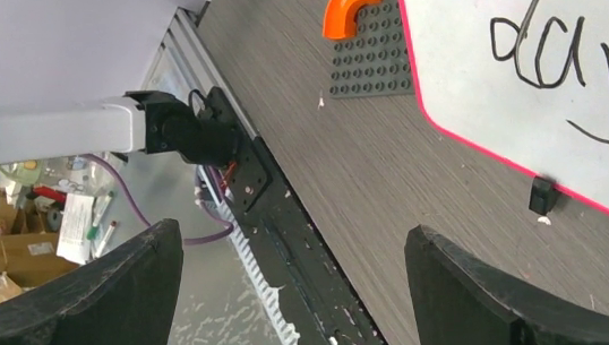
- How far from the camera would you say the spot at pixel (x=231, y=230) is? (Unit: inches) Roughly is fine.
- 27 inches
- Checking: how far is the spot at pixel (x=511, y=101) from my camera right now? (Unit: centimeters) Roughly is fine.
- 33 centimeters
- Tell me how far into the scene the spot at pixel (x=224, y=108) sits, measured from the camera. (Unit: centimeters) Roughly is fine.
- 70 centimeters
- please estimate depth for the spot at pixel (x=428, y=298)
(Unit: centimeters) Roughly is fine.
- 12 centimeters
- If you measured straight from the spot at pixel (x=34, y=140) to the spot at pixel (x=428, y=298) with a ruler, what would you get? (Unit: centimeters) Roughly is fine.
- 50 centimeters
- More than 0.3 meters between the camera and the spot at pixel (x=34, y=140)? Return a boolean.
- True
